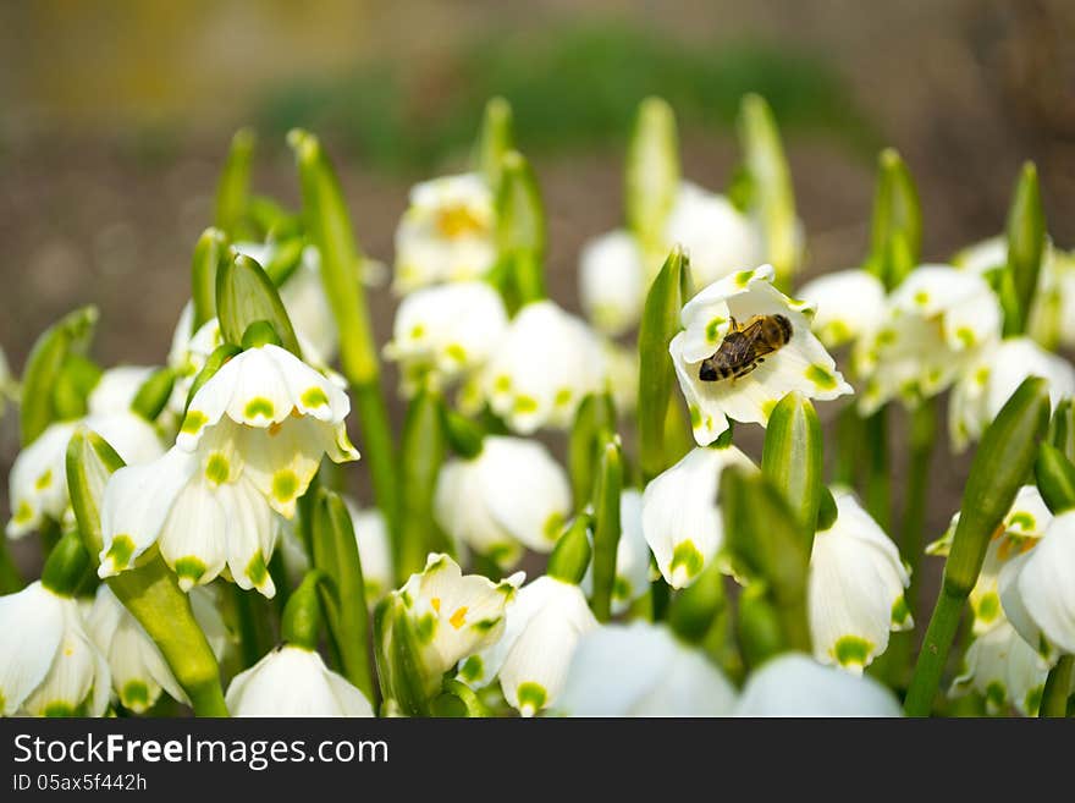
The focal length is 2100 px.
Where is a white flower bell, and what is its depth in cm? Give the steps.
Pixel: (641, 676)
Edge pixels: (568, 669), (734, 688)
Span in pixels = √((734 - 568)² + (688 - 669)²) = 167 px
True span ≈ 1.9 cm
Depth = focal length · true span / span in pixels = 2100 · 1.9 / 167 = 23.9 cm
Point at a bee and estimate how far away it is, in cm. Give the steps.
Pixel: (745, 347)
Edge pixels: (699, 378), (787, 319)
Span in pixels = √((787 - 699)² + (378 - 319)²) = 106 px
True span ≈ 1.4 cm
Depth = focal length · true span / span in pixels = 2100 · 1.4 / 106 = 27.7 cm
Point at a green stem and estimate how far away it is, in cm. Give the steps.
Pixel: (935, 653)
Edge pixels: (914, 715), (954, 592)
Span in pixels = √((954 - 914)² + (715 - 592)²) = 129 px
True span ≈ 1.8 cm
Depth = focal length · true span / span in pixels = 2100 · 1.8 / 129 = 29.3 cm
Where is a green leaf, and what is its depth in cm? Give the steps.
Pixel: (657, 361)
Edge pixels: (648, 480), (677, 246)
Span in pixels = √((677 - 648)² + (480 - 246)²) = 236 px
True span ≈ 3.2 cm
Depth = focal length · true span / span in pixels = 2100 · 3.2 / 236 = 28.5 cm
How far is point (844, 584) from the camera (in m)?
0.276
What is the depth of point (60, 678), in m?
0.284
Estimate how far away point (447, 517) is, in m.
0.347
